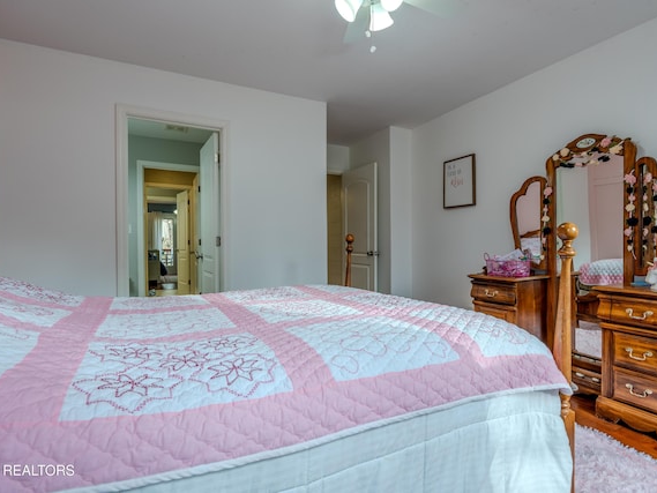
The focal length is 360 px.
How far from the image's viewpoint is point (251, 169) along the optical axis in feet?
10.8

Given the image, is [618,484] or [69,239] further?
[69,239]

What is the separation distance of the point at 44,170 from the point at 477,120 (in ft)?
11.7

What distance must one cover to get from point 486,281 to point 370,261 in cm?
184

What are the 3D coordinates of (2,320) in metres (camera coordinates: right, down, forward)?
(-0.88, 0.20, 1.01)

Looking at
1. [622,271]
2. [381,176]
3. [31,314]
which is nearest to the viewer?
[31,314]

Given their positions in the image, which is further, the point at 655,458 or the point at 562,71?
the point at 562,71

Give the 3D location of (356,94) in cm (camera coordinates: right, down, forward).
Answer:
(26, -140, 333)

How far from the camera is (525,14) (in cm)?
212

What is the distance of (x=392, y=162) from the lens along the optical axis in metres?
4.22

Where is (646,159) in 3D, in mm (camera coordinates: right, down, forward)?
(1889, -515, 2102)

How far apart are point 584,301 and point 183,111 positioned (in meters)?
3.34

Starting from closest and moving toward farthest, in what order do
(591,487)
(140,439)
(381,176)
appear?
(140,439) < (591,487) < (381,176)

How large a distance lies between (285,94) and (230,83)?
50 centimetres

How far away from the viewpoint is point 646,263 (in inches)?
82.3

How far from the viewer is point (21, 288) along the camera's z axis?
4.80 ft

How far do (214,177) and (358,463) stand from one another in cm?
298

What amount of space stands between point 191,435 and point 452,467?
2.24 feet

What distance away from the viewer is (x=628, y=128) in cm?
228

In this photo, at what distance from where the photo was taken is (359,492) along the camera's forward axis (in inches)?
32.6

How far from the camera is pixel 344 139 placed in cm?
480

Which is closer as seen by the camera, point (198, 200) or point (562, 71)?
point (562, 71)

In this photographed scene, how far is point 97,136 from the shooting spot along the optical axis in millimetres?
2778
